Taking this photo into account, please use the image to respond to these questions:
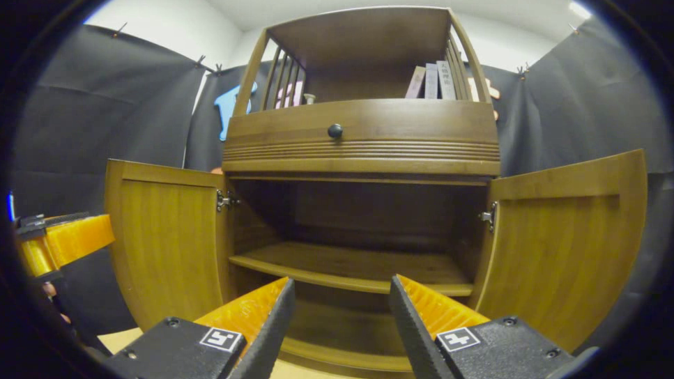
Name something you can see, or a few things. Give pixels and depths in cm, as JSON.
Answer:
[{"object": "inner shelf", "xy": [353, 265], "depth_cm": 49.5}, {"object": "dark knob", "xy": [334, 130], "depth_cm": 35.7}, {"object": "wooden shoe cabinet", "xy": [360, 139], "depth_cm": 36.1}]

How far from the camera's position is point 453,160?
312 millimetres

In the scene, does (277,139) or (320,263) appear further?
(320,263)

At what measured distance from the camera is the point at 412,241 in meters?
0.641

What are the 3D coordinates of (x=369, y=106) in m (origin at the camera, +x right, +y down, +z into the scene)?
(0.056, -0.165, 0.367)

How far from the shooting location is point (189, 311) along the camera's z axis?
0.323 m

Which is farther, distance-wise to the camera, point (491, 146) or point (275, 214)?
point (275, 214)

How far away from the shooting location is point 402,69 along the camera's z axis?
30.12 inches

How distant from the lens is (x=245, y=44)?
150.3 centimetres

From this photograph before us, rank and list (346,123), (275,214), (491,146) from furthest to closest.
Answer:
(275,214), (346,123), (491,146)

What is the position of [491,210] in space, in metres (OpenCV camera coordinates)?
(0.245, 0.036, 0.292)

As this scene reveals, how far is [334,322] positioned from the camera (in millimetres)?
619

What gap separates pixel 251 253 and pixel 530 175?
0.581 metres

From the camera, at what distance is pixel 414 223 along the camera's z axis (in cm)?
64.7

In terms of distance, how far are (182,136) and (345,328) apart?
1183 millimetres

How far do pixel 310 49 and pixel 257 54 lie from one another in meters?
0.316

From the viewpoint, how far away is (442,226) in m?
0.626

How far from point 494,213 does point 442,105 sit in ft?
0.723
